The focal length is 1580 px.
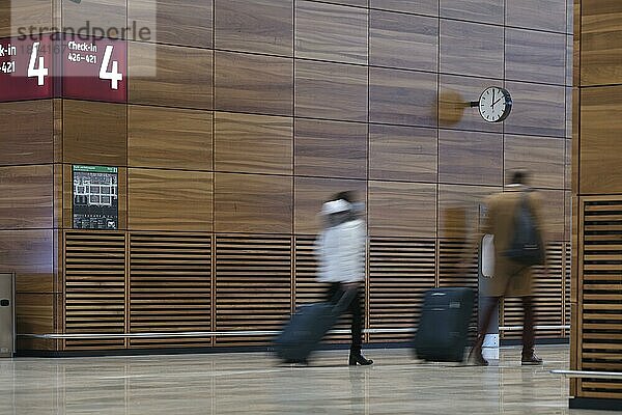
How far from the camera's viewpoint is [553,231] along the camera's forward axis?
69.7ft

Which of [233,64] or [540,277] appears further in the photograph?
[540,277]

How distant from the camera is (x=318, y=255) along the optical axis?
18.9 meters

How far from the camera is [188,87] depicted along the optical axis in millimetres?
17703

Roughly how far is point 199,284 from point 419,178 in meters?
3.43

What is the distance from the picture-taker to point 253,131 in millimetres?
18297

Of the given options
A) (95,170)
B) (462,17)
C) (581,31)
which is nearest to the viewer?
(581,31)

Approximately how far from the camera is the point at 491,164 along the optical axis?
20.5 meters

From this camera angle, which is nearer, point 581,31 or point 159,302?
point 581,31

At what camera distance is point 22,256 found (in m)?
17.1

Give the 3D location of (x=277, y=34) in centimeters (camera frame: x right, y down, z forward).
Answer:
(-39, -202, 1844)

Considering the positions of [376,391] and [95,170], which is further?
[95,170]

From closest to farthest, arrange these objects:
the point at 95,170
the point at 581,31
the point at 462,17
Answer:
the point at 581,31, the point at 95,170, the point at 462,17

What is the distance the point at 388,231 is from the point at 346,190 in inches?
37.2

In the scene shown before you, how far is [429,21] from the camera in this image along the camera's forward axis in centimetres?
1981

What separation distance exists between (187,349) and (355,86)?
12.7 ft

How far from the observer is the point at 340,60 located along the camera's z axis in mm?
19016

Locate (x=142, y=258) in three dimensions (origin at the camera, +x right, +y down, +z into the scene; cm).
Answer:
(-188, 57, 1756)

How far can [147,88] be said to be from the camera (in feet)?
57.1

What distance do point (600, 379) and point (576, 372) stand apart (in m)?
0.16

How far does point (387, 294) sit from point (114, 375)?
6913mm

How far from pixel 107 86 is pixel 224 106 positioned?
5.01ft

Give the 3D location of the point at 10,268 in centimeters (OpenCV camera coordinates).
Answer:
(-327, 66, 1717)
